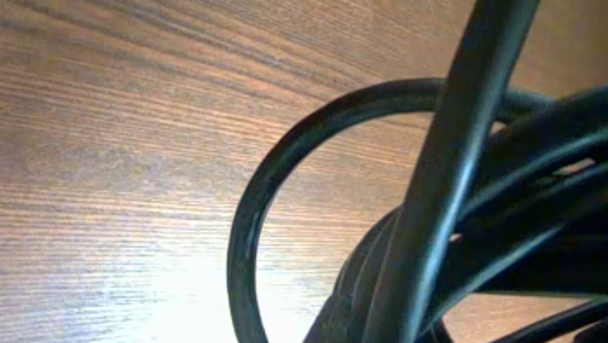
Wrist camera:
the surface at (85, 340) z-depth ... 0.27 metres
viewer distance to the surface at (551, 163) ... 0.08 metres
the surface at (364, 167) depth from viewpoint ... 0.37 metres
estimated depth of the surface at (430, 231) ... 0.08 metres
